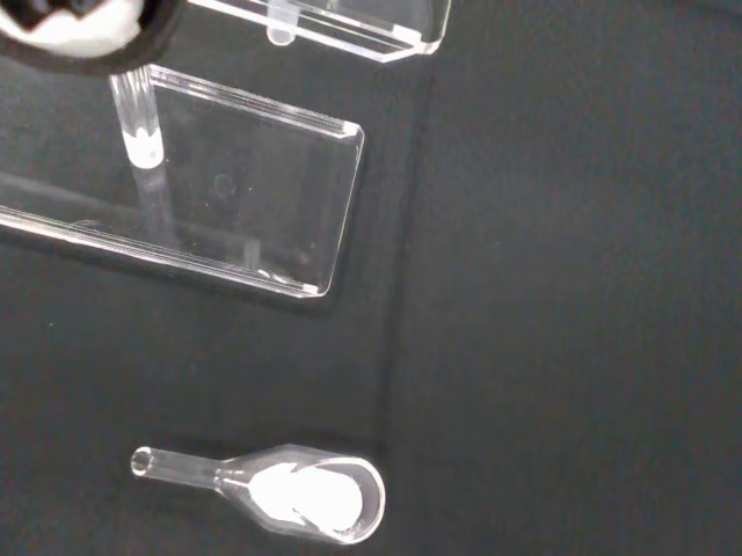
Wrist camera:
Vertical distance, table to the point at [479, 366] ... 0.0cm.
